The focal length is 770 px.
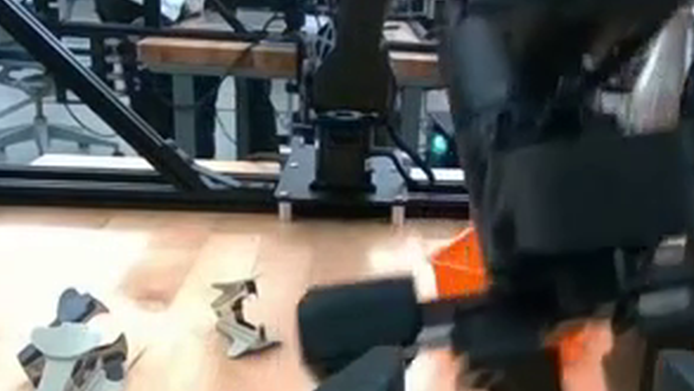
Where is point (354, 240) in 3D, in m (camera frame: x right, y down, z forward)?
(0.009, 0.041, 0.694)

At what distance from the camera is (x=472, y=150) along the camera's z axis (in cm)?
27.1

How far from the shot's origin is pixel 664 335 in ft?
0.749

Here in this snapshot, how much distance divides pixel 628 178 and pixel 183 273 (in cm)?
45.3

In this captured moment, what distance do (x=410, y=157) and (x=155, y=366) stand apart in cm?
40.6

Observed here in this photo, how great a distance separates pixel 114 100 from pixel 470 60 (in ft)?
1.732

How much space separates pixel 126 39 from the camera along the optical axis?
82.08 inches

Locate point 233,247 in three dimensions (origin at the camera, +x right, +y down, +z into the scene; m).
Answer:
(-0.093, 0.045, 0.671)

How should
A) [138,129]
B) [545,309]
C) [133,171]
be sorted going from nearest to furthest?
[545,309] < [138,129] < [133,171]

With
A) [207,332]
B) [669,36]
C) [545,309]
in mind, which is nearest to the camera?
[545,309]

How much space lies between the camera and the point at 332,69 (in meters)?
0.688

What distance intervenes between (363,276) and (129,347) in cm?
18.9

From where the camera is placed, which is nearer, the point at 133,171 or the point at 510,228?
the point at 510,228

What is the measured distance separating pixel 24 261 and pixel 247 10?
5.641 feet

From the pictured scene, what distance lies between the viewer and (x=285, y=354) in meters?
0.494

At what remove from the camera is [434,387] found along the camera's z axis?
454 mm

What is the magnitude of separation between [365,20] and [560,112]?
1.387 feet

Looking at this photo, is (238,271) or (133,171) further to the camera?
(133,171)

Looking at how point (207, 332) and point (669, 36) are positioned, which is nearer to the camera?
point (207, 332)

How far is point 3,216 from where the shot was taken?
2.435 feet

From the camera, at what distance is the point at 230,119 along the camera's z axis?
246.1cm

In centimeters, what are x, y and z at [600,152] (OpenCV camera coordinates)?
(7.5, -1.3, 22.2)

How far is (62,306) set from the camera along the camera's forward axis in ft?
1.456
